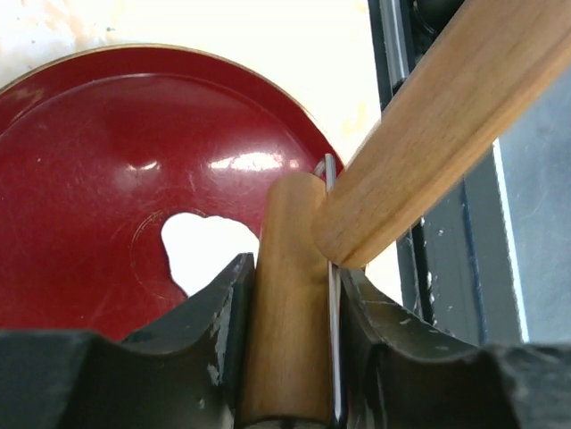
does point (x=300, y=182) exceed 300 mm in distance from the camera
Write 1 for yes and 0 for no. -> 0
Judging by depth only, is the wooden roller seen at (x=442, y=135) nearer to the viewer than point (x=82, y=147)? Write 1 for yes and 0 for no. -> 1
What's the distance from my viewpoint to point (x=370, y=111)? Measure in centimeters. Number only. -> 38.1
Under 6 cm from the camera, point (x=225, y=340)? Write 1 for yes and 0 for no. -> 0
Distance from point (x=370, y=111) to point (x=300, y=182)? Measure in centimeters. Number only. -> 25.1
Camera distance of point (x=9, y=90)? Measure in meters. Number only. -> 0.241
